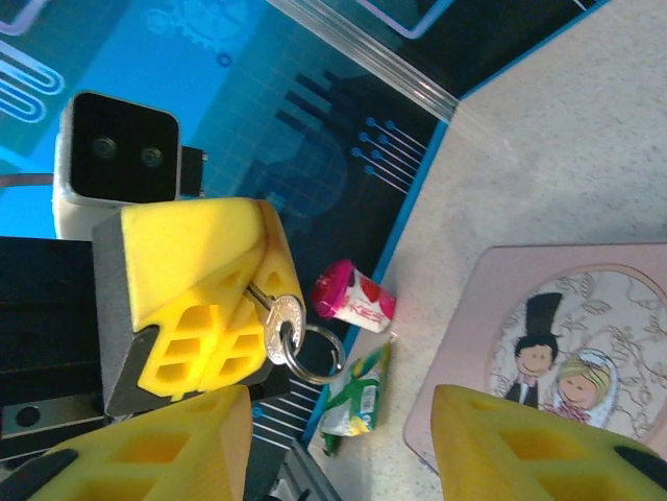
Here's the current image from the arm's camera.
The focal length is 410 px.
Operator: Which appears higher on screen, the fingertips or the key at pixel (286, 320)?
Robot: The key at pixel (286, 320)
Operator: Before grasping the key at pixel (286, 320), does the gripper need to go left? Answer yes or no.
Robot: Yes
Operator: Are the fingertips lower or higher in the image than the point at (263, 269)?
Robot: Lower
